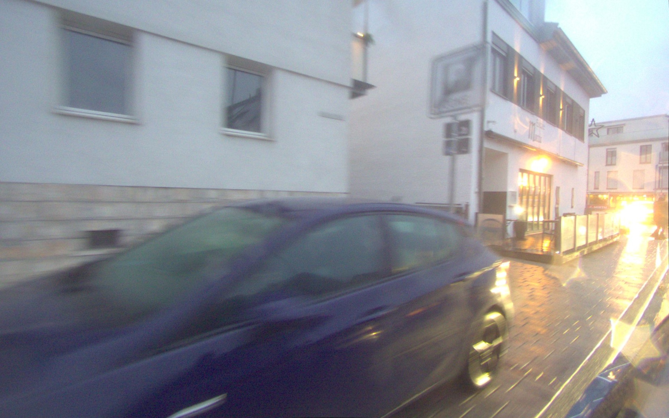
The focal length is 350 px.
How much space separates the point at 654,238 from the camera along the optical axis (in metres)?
14.3

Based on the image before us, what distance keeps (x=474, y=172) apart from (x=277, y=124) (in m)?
6.36

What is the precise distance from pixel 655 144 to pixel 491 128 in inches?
1990

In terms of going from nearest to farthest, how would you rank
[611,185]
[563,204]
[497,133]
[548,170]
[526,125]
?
[497,133] < [526,125] < [548,170] < [563,204] < [611,185]

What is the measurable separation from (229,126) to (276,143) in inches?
31.3

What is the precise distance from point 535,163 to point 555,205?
3213 millimetres

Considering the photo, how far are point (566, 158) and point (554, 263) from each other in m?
10.2

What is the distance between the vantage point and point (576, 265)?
805 centimetres

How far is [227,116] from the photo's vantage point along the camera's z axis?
17.6 ft

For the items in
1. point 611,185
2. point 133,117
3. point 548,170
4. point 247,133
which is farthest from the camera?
point 611,185

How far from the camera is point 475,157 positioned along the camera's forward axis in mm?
9677

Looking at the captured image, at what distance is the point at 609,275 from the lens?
7064 mm

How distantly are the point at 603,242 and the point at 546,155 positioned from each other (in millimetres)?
4355

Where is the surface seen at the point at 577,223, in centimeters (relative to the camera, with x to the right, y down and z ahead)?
(644, 46, 899)

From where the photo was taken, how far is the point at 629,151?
46.4 m

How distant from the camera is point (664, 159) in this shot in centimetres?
4343

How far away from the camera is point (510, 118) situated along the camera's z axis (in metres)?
11.3

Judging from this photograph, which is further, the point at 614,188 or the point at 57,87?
the point at 614,188

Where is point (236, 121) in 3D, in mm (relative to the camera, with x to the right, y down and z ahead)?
(-1524, -1298, 5601)

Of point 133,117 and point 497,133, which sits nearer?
point 133,117

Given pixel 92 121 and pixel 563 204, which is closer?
pixel 92 121

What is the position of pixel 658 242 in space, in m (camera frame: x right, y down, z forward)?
(12.16, 1.36, 12.81)

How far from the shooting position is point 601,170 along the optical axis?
162ft
